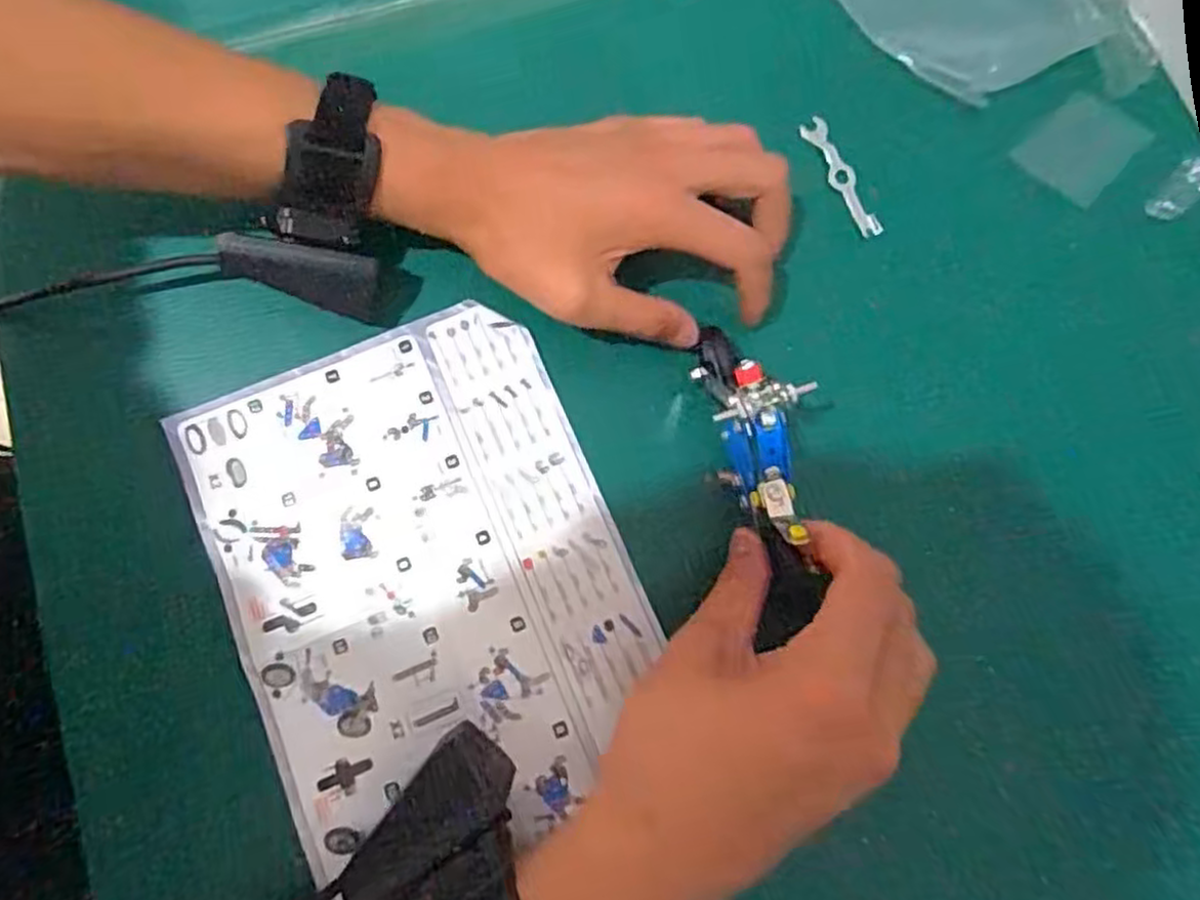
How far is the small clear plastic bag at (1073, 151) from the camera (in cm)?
37.8
